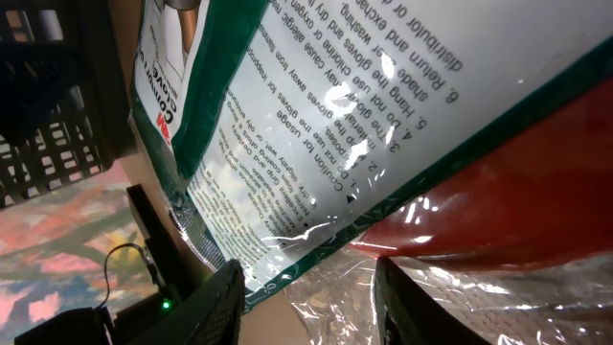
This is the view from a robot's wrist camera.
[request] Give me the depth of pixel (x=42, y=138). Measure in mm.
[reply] 329 mm
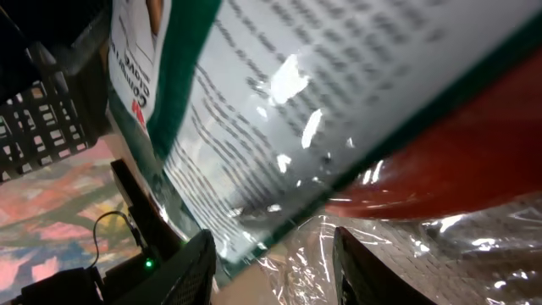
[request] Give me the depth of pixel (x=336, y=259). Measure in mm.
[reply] 88 mm
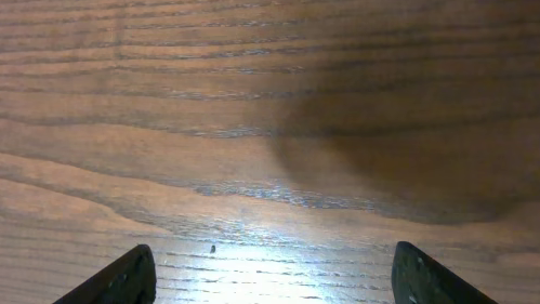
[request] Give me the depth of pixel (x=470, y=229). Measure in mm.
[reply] 137 mm
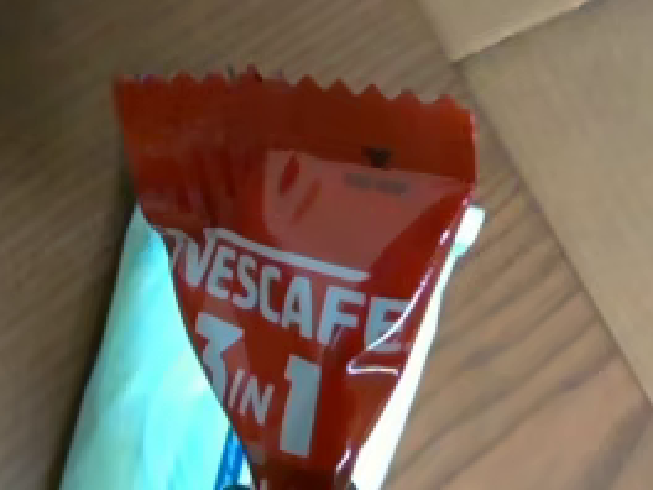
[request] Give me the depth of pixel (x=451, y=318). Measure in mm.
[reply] 224 mm
